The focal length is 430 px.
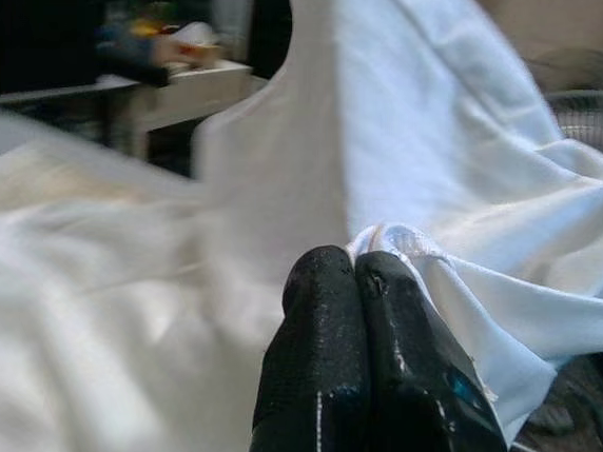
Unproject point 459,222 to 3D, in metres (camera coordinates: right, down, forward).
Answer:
(0.053, -0.001, 0.145)

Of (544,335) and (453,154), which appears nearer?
(544,335)

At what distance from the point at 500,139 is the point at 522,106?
0.052 ft

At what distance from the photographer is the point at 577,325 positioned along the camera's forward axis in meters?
0.117

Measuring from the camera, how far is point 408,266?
3.26 inches

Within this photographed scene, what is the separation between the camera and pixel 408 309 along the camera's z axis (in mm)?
68

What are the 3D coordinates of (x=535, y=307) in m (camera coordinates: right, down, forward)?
(0.064, 0.023, 0.116)

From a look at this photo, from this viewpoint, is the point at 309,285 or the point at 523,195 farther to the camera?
the point at 523,195

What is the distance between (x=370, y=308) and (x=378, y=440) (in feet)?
0.065

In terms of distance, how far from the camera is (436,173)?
0.154 meters

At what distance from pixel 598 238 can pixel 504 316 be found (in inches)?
2.01

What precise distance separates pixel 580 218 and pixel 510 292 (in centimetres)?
4.8

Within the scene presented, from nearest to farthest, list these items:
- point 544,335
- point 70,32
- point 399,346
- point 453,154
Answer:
point 399,346, point 544,335, point 453,154, point 70,32

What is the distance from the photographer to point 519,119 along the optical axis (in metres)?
0.161

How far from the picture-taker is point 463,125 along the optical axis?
16.2 cm

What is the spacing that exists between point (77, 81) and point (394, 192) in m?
1.000

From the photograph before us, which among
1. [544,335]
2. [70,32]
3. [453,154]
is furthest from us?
[70,32]

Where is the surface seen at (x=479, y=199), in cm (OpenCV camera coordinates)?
(6.4, -0.9, 15.5)

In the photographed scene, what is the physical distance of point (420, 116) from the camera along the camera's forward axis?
6.21 inches

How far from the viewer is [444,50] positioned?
16.2 cm

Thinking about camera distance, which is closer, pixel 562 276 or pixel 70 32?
pixel 562 276

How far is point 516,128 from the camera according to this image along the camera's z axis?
162mm

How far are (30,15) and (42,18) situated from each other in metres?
0.021
